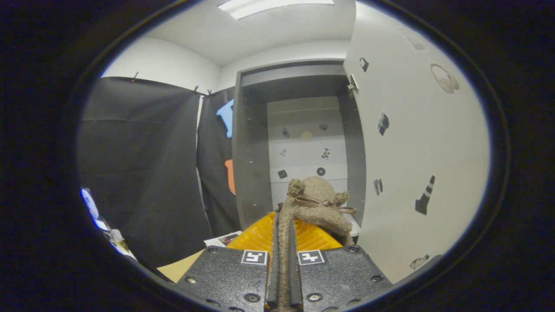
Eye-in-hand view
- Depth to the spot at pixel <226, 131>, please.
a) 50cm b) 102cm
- b) 102cm
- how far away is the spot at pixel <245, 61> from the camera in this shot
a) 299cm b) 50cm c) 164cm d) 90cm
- c) 164cm
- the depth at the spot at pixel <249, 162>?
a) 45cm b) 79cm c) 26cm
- a) 45cm
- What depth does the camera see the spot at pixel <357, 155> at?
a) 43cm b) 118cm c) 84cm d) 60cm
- a) 43cm
